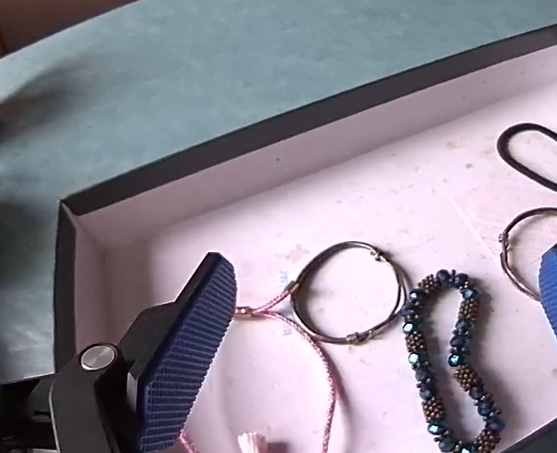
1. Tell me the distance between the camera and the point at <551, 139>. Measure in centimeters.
21.8 cm
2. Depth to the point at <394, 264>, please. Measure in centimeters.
19.7 cm
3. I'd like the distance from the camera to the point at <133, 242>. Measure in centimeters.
24.3 cm
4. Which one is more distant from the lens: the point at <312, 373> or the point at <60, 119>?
the point at <60, 119>
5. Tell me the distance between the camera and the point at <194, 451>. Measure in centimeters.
15.7 cm
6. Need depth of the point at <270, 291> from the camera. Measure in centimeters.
20.7 cm
